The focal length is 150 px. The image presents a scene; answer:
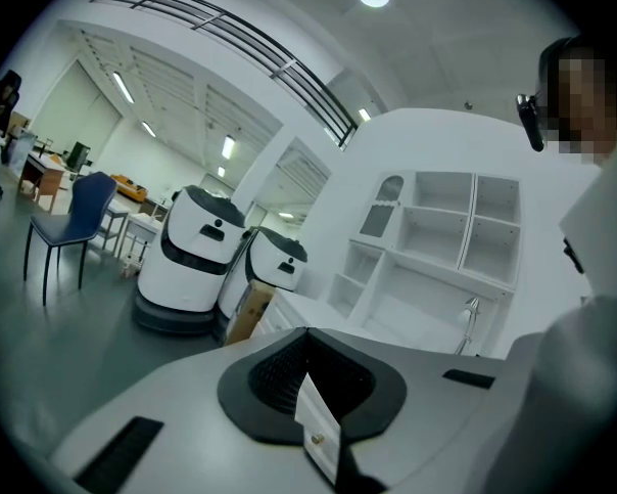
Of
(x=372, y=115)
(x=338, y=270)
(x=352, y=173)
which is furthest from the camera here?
(x=372, y=115)

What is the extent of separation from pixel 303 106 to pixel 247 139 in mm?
1346

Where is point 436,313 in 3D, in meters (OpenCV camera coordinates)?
(0.732, 0.374, 0.692)

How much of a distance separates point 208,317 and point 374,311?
1238mm

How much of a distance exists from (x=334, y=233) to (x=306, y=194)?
2474 mm

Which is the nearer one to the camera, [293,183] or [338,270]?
[338,270]

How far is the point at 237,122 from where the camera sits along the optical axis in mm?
2190

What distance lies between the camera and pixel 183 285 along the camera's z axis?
0.828 m

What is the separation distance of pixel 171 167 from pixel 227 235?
5.833 meters

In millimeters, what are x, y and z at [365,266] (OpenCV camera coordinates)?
(433, 148, 1136)

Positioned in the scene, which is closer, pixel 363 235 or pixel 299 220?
pixel 363 235

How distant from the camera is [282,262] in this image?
123.4 cm

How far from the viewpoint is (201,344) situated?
909 millimetres

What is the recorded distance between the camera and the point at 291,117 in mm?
1655

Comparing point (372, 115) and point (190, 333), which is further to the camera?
point (372, 115)

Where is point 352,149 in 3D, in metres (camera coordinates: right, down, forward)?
(0.667, -1.456, 2.059)

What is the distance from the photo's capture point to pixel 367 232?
3.279ft

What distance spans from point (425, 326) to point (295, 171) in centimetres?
308.7

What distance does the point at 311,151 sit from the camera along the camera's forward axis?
1.952 m

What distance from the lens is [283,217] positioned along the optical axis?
21.106 feet

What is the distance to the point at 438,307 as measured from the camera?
698mm

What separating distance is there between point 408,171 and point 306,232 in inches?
50.97

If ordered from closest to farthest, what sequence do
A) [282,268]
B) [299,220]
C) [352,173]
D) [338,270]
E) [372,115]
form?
[338,270], [282,268], [352,173], [372,115], [299,220]
